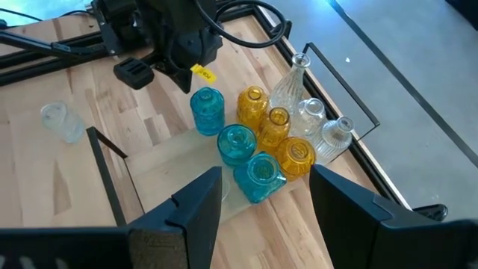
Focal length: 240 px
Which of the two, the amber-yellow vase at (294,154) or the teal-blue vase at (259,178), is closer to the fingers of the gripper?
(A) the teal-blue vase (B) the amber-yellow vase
(A) the teal-blue vase

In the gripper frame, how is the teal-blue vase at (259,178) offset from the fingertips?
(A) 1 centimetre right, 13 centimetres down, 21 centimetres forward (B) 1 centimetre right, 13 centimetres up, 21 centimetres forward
(A) 1 centimetre right, 13 centimetres down, 21 centimetres forward

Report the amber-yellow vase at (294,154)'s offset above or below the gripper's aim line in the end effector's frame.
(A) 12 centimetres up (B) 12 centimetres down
(B) 12 centimetres down

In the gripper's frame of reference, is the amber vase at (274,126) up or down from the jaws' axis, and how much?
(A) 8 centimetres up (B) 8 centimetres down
(B) 8 centimetres down

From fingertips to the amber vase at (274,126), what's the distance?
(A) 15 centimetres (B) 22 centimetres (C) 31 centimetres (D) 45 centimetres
(C) 31 centimetres

